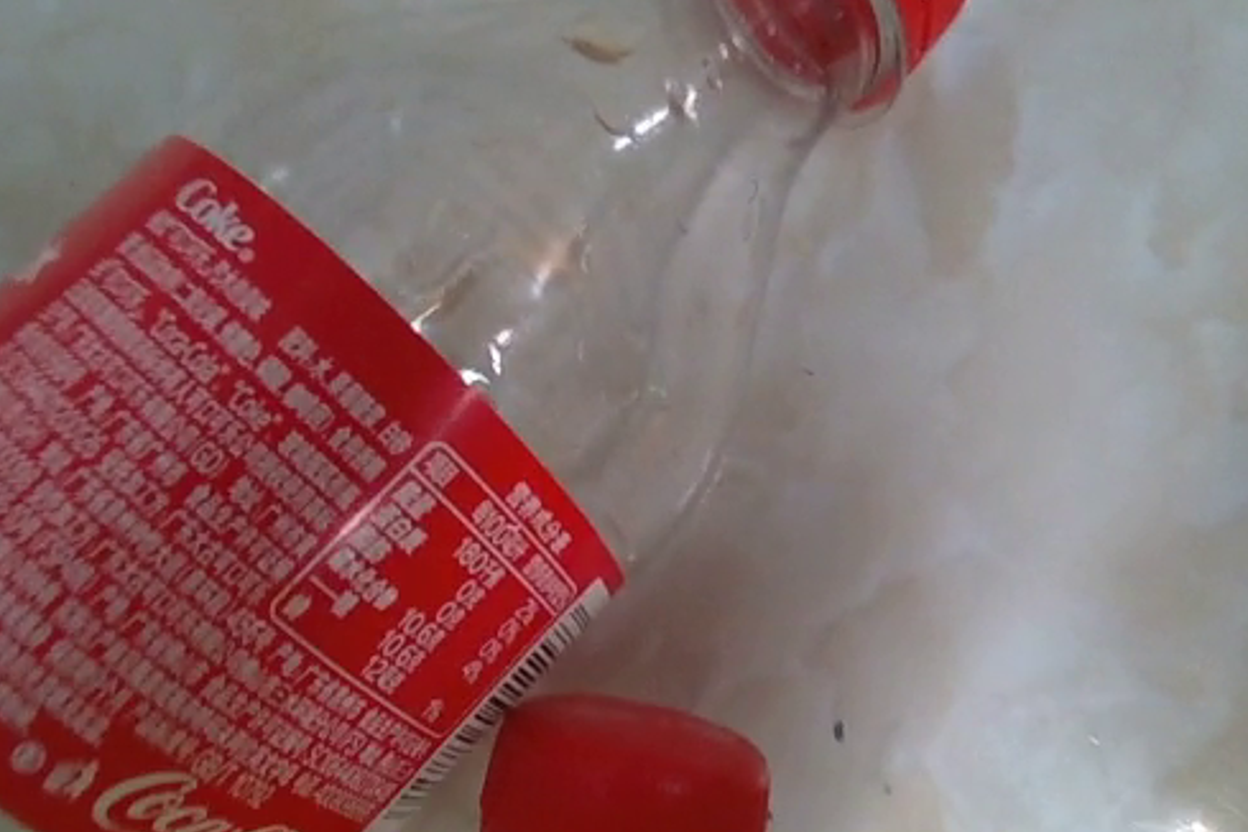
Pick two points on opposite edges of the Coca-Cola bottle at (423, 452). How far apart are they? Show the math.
Real size ~ 5.3 cm
Edges: (141, 164), (585, 618)
Size in the image = sqrt((585 - 141)**2 + (618 - 164)**2) = 635 px
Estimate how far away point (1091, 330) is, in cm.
13.4
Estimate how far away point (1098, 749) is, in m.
0.135
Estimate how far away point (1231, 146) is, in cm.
13.2
